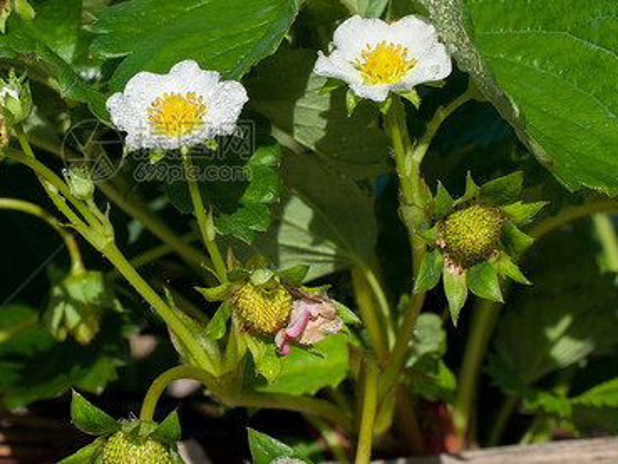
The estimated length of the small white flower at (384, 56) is 2.4 centimetres.
